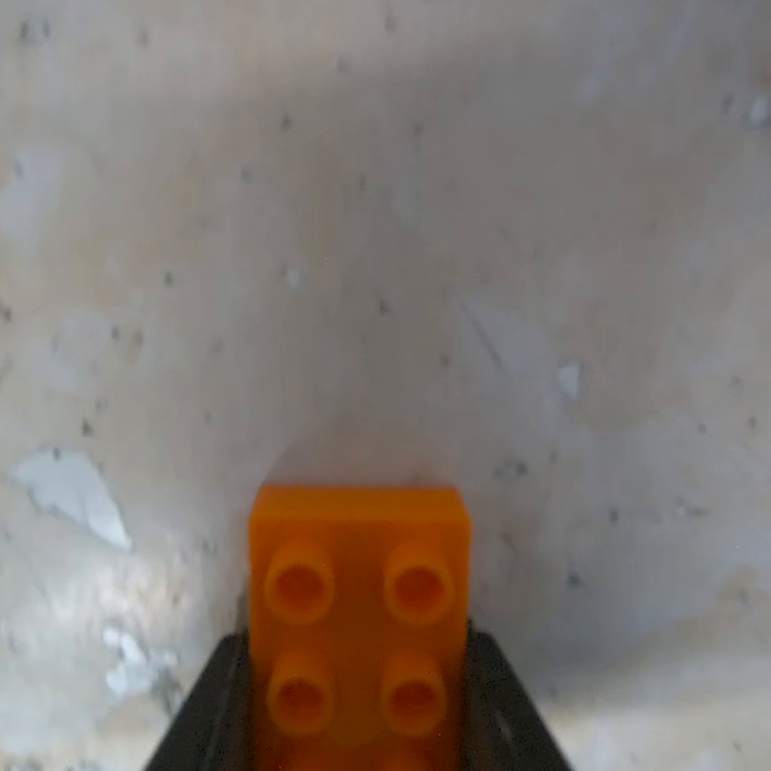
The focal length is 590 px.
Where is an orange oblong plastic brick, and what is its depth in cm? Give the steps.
Location: (356, 554)
Edge pixels: (253, 677), (461, 677)
Size in the image = 461 - 253 = 208 px
Real size ≈ 2.9 cm
Distance = focal length × real size / size in the image = 590 × 2.9 / 208 = 8.2 cm
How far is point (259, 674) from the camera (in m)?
0.08
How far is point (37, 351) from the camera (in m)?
0.09
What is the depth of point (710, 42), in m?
0.08
